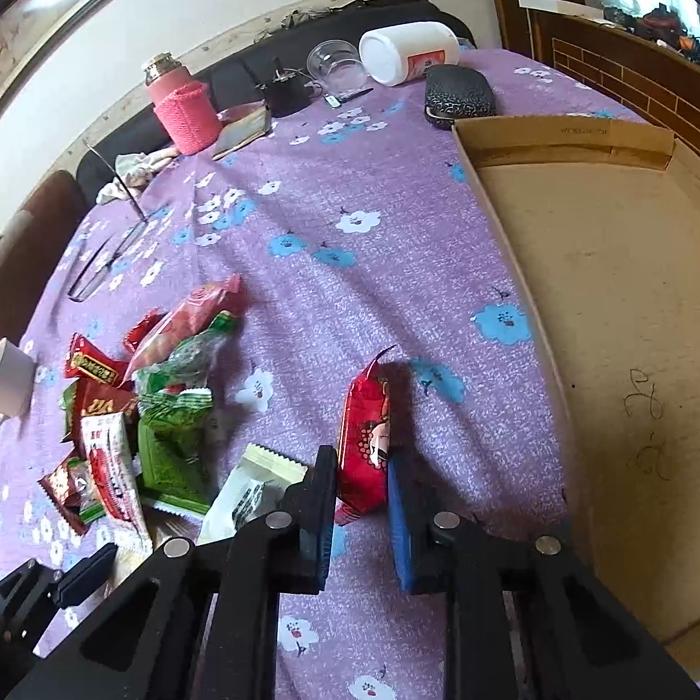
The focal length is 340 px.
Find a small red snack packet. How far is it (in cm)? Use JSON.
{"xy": [362, 445], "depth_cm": 11.0}
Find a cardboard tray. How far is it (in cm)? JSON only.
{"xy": [586, 227], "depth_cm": 14.6}
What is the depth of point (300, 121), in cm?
31.8
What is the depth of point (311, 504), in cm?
8.7
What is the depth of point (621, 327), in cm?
11.8
